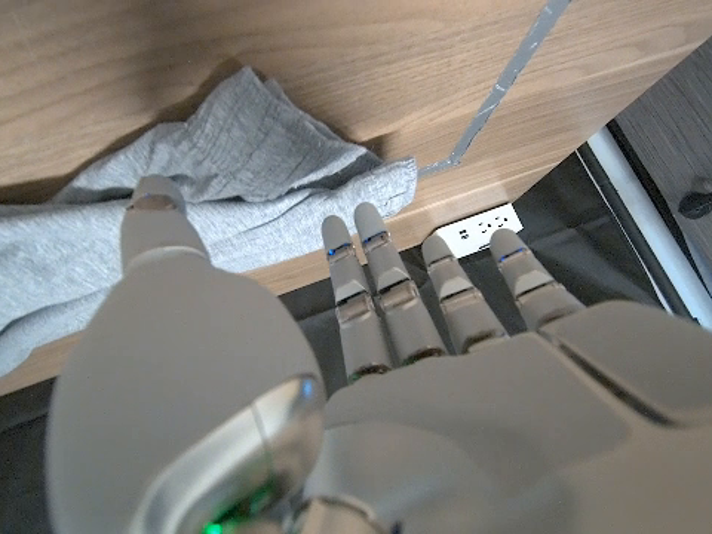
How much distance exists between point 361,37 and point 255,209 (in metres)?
0.10

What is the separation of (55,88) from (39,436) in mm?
561

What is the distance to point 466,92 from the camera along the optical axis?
247mm

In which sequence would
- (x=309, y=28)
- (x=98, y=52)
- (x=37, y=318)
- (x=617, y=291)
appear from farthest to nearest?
(x=617, y=291)
(x=37, y=318)
(x=309, y=28)
(x=98, y=52)

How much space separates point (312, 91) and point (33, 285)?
0.618ft

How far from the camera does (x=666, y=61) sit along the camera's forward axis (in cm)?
33.0

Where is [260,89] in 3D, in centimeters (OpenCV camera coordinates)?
(-4.4, -7.3, 14.9)

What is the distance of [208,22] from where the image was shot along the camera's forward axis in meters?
0.13

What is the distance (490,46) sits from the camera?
21.6 cm

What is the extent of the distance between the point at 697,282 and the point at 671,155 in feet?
1.43

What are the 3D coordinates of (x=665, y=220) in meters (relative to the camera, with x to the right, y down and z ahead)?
(1.170, -0.158, 1.366)

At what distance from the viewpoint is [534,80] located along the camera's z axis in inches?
10.64

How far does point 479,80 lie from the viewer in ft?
0.79

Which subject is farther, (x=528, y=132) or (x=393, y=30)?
(x=528, y=132)

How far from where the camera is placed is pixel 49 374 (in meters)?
0.45

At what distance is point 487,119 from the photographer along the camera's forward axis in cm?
29.0

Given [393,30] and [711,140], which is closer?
[393,30]

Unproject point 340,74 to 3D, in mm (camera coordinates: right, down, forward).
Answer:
(-9, -96, 183)

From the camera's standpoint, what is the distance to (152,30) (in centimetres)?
12.5

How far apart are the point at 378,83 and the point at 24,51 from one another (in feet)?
0.53

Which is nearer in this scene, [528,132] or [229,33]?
[229,33]

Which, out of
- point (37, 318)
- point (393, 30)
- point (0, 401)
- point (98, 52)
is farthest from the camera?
point (0, 401)

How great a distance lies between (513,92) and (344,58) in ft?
0.53
